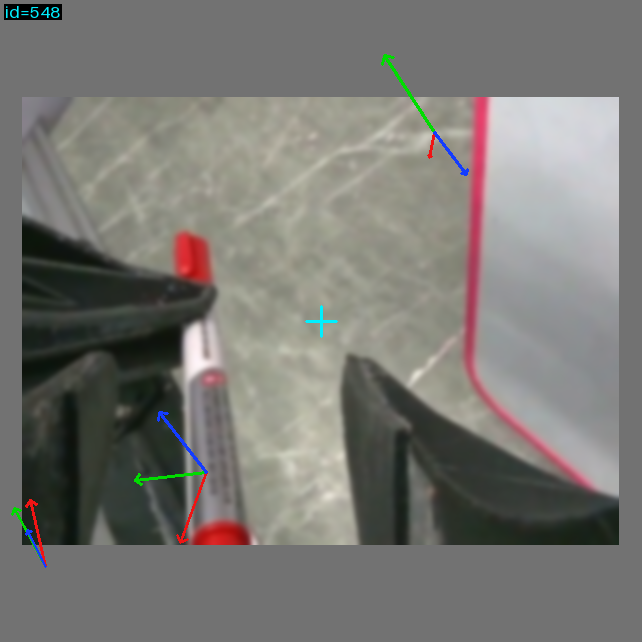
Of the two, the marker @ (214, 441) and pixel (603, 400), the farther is pixel (603, 400).
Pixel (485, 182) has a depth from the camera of 26.8 cm.
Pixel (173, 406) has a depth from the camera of 53.5 cm.
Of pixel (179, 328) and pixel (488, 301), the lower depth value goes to pixel (179, 328).
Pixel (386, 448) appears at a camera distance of 10.3 cm.
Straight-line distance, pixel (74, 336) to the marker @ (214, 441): 5.1 cm.
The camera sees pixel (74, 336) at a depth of 16.4 cm.
